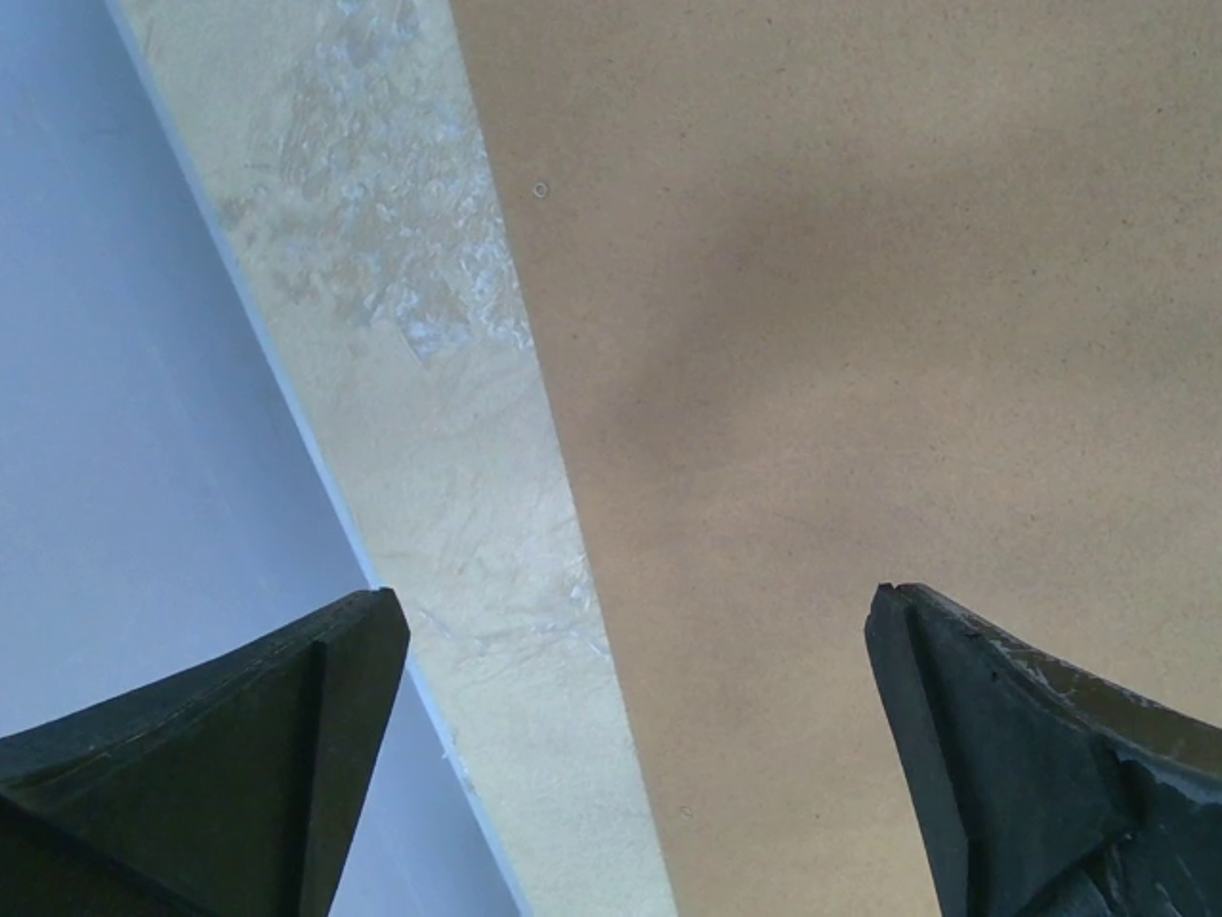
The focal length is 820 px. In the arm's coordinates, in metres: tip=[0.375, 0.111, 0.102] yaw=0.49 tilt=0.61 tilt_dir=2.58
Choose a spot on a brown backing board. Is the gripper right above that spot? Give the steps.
Brown backing board: pixel (1001, 285)
Going straight down, the gripper lands at: (756, 470)
Error right in the picture ~ 0.058 m
Error up in the picture ~ 0.052 m
Picture right, in the arm's axes = (cos(yaw), sin(yaw)) = (cos(0.49), sin(0.49)) = (0.882, 0.471)
Picture up, in the arm's axes = (-sin(yaw), cos(yaw)) = (-0.471, 0.882)
Move = error right * picture right + error up * picture up = 0.058 * (0.882, 0.471) + 0.052 * (-0.471, 0.882) = (0.027, 0.073) m
Target = tip + move = (0.375, 0.111) + (0.027, 0.073) = (0.402, 0.184) m
Length of the move = sqrt(0.027**2 + 0.073**2) = 0.078 m
Lined up (within 0.02 m)? 0.078 >= 0.02, so no
